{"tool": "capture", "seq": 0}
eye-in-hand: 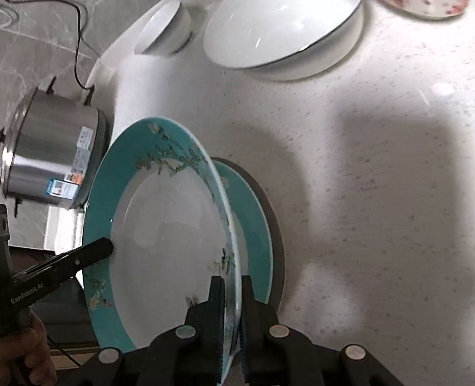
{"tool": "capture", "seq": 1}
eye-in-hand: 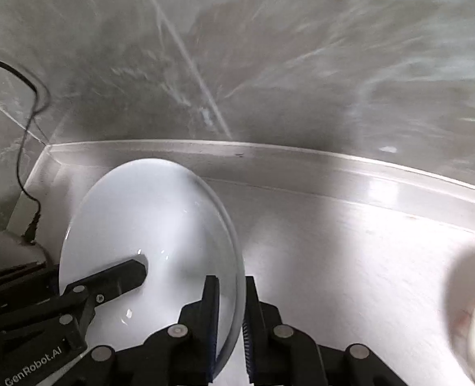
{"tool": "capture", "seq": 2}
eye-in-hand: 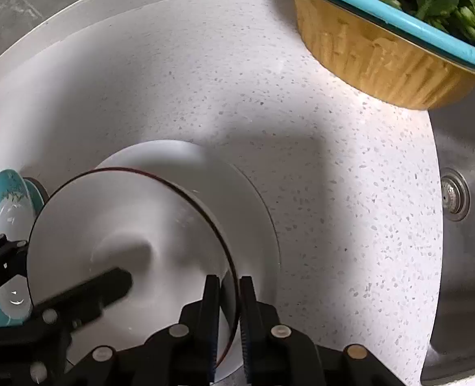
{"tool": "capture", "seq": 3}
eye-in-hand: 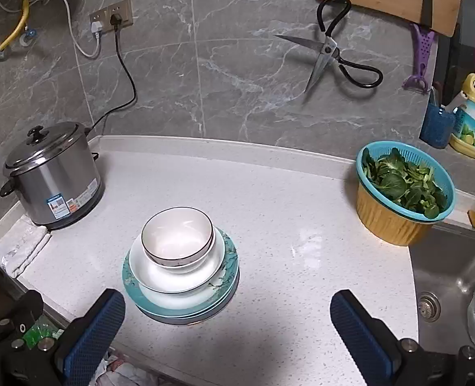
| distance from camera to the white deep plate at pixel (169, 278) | 393 millimetres. |
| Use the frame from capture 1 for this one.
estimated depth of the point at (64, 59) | 198 millimetres. |
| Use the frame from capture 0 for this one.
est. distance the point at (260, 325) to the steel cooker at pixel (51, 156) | 468 millimetres. |
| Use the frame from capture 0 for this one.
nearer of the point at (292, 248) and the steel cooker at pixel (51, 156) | The point at (292, 248). |
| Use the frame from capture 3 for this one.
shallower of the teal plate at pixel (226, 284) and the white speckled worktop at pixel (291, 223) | The teal plate. |
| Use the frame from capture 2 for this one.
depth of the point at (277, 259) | 177 millimetres. |
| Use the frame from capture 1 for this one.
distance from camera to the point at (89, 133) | 348 millimetres. |
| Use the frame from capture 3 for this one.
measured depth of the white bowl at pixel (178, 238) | 411 millimetres. |
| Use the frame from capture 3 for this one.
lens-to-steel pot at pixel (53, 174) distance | 464 millimetres. |
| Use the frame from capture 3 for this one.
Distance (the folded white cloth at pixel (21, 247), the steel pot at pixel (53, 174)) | 223 millimetres. |
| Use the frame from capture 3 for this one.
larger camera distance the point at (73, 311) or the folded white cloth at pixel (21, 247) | The folded white cloth at pixel (21, 247). |
